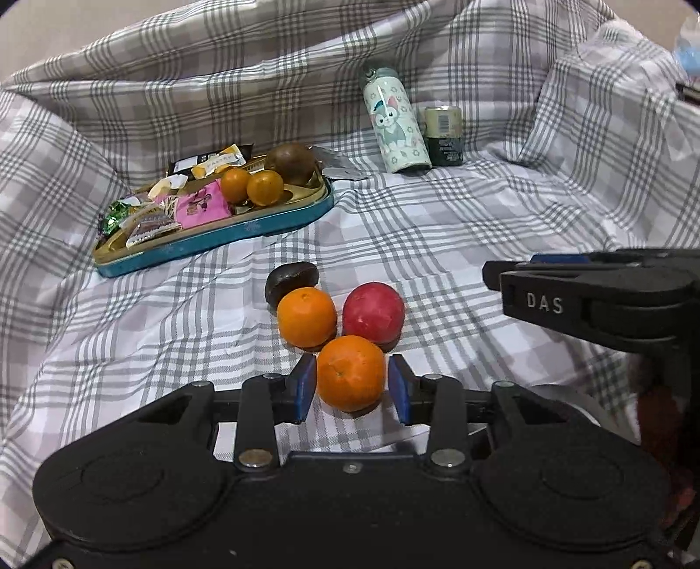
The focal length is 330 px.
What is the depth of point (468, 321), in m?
0.223
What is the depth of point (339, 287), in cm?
26.2
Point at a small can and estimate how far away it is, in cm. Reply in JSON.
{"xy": [443, 121], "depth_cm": 41.5}
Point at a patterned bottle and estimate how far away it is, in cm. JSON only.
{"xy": [387, 103], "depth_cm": 40.6}
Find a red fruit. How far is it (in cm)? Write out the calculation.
Location: (372, 310)
Edge pixels: (343, 304), (404, 319)
Apparent span = sqrt((404 - 343)^2 + (319 - 304)^2) = 63 px
True span ≈ 3.9 cm
Depth = focal length * true span / apparent span = 330 * 3.9 / 63 = 20.4 cm
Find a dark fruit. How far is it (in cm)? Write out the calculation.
Location: (290, 277)
Edge pixels: (264, 295), (314, 265)
Apparent span = sqrt((314 - 264)^2 + (295 - 265)^2) = 58 px
True span ≈ 4.2 cm
Depth = focal length * true span / apparent span = 330 * 4.2 / 58 = 23.9 cm
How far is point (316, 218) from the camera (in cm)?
33.8
